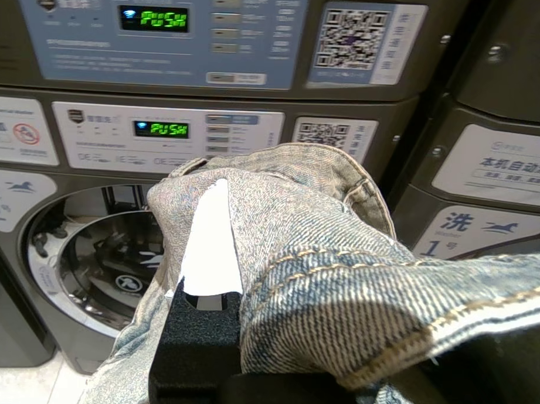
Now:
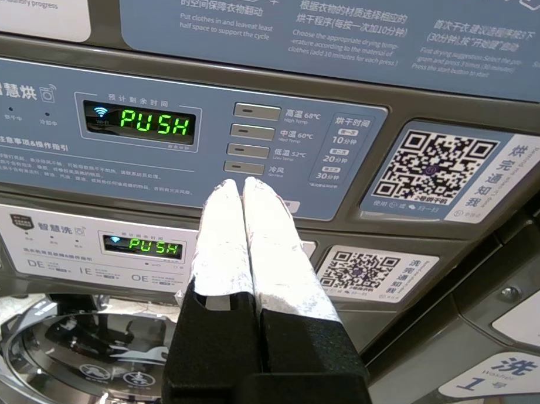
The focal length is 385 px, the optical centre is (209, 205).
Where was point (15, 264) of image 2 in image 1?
[69, 160]
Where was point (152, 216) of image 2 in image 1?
[166, 99]
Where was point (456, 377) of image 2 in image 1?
[417, 244]
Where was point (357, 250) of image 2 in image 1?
[315, 121]
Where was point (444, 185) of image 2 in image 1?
[362, 53]
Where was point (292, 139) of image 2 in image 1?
[251, 20]
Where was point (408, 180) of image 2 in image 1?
[337, 50]
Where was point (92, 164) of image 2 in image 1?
[124, 56]
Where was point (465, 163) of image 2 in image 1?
[370, 32]
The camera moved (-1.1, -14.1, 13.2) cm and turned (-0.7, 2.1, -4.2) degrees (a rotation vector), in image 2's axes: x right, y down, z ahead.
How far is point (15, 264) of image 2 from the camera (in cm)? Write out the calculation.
Same point in image 1: (69, 160)
Lens distortion: small
Corrected for the turn = (69, 160) rotated by (0.7, -2.1, 4.2) degrees = (56, 144)
Parallax in y = 144 - 264 = -120 px
Pixels from centre = 144 - 205 = -61 px
Depth = (focal length * move down - pixels from centre * move ahead) / parallax = (385 * (-14.1) - (-61) * 13.2) / (-120) = (-5428.5 - (-805.2)) / (-120) = -4623.3 / (-120) = 38.5 cm
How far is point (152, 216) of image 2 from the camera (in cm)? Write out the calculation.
Same point in image 1: (166, 99)
Lens distortion: small
Corrected for the turn = (166, 99) rotated by (0.7, -2.1, 4.2) degrees = (160, 90)
Parallax in y = 90 - 216 = -126 px
Pixels from centre = 90 - 205 = -115 px
Depth = (focal length * move down - pixels from centre * move ahead) / parallax = (385 * (-14.1) - (-115) * 13.2) / (-126) = (-5428.5 - (-1518)) / (-126) = -3910.5 / (-126) = 31.0 cm
